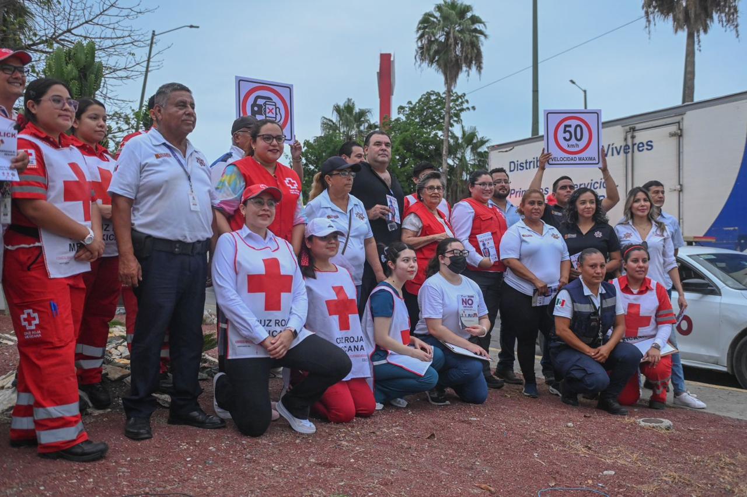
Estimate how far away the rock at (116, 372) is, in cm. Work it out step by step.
Endpoints: (103, 371), (129, 376)
Physical span ~ 21.9 cm
Span in pixels = sqrt((129 - 103)**2 + (376 - 371)**2) = 26 px
Focal length ~ 680 px
Distance = focal length * physical span / span in pixels = 680 * 21.9 / 26 = 572.8 cm
